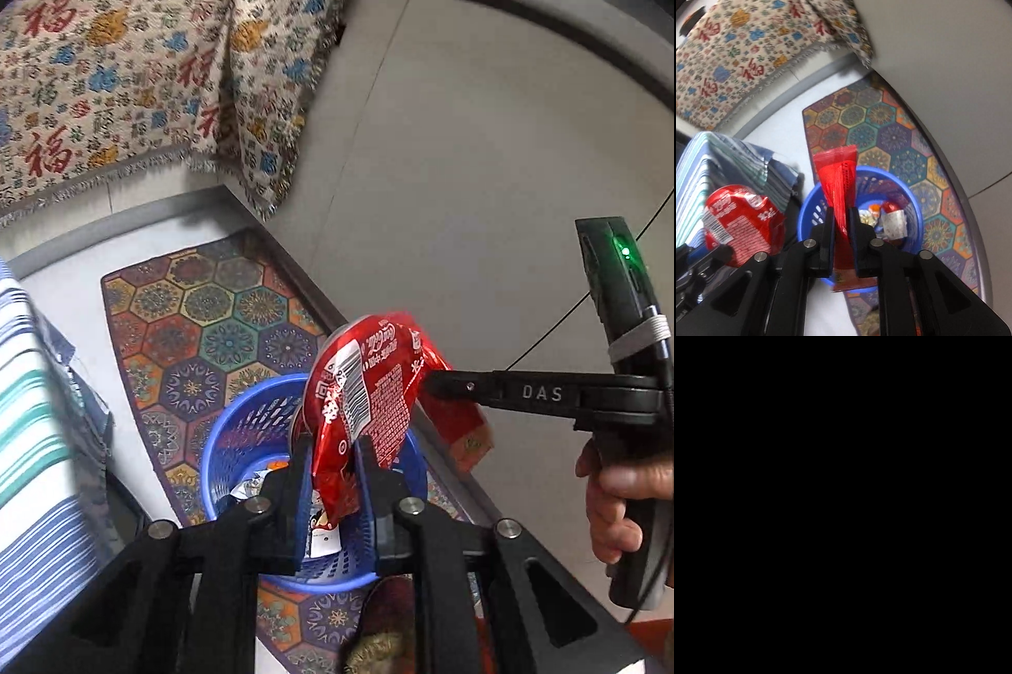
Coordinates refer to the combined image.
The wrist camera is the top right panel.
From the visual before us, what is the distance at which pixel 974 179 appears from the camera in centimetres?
26.8

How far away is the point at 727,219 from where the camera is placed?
9.4cm

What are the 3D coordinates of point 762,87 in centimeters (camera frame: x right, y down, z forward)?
(-44.4, -44.5, 71.0)

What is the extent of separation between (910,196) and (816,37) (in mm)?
802

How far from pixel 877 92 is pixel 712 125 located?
3.300 ft

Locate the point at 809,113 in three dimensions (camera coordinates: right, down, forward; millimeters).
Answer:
(-185, -293, 809)

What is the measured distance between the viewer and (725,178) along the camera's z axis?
0.25 metres

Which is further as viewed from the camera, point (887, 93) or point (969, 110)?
point (887, 93)

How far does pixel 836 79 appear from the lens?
0.84 meters

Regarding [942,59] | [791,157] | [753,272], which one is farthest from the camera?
[791,157]

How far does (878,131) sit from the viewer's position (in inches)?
24.24

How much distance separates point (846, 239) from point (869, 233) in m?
0.02

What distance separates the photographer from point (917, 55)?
0.25 m

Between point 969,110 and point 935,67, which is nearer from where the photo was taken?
point 969,110

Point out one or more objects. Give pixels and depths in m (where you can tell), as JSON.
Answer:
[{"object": "packet", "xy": [743, 220]}, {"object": "long red wrapper", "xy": [838, 175], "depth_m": 0.127}, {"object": "hexagon-patterned rug", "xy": [893, 135], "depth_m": 0.587}]

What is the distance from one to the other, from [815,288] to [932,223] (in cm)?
49.4

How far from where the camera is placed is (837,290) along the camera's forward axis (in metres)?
0.10

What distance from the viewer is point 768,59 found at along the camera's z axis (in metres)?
0.58
